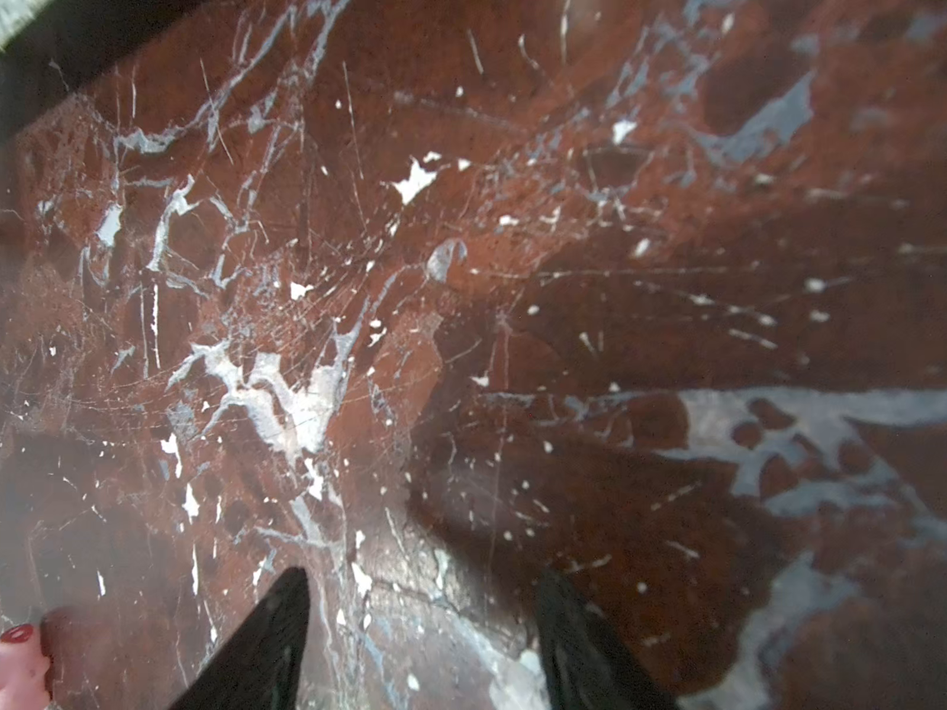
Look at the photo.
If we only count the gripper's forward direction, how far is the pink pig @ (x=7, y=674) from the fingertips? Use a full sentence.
The gripper's remaining advance to be level with the pink pig @ (x=7, y=674) is 0.053m.
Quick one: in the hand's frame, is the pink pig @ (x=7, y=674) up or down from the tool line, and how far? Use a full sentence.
The up/down move of the end effector in its own frame that lines it up with the pink pig @ (x=7, y=674) is 0.136m down.
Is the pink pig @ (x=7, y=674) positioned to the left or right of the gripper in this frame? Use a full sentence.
To bring the tool in line with the pink pig @ (x=7, y=674), nudge it left.
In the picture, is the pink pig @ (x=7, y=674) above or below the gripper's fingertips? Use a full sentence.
In the picture, the pink pig @ (x=7, y=674) is below the gripper's fingertips.
